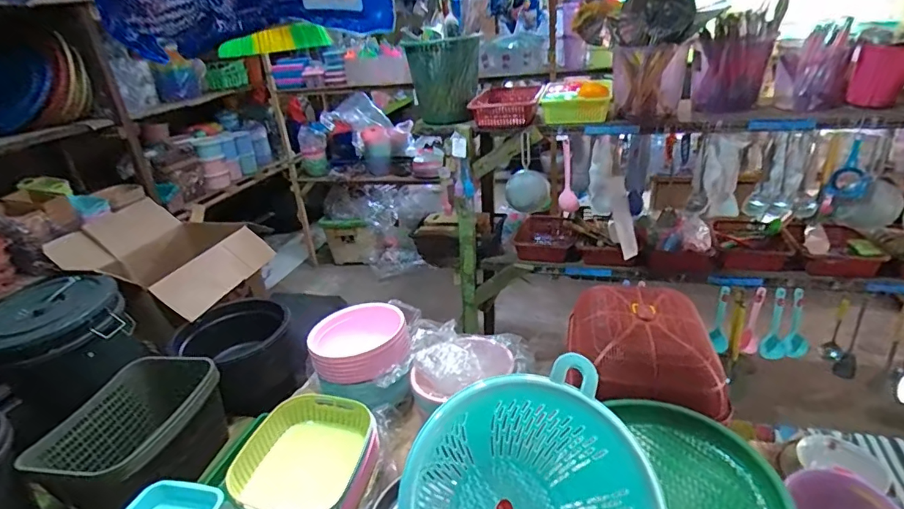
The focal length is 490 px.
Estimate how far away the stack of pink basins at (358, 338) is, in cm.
148.4
